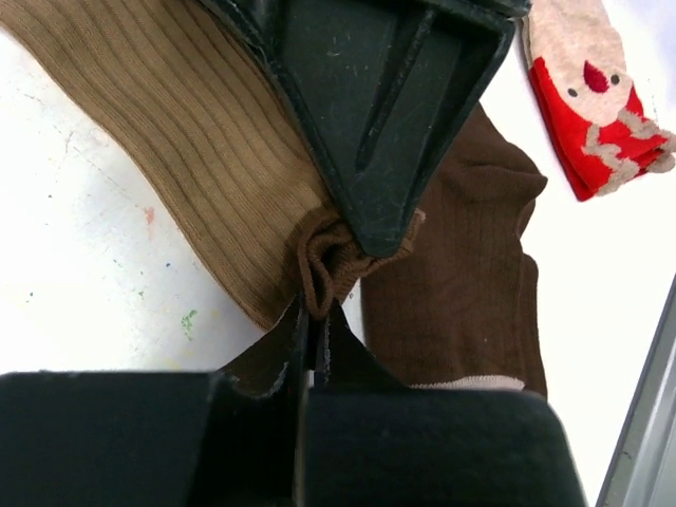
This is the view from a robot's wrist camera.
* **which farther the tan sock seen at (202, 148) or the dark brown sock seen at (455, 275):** the dark brown sock
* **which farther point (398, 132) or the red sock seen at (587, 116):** the red sock seen at (587, 116)
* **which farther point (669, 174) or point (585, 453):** point (669, 174)
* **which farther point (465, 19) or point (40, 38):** point (40, 38)
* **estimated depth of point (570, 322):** 0.217 m
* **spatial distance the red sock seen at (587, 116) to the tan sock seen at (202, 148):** 0.210 m
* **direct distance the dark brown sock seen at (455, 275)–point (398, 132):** 0.084 m
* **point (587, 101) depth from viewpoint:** 0.233 m
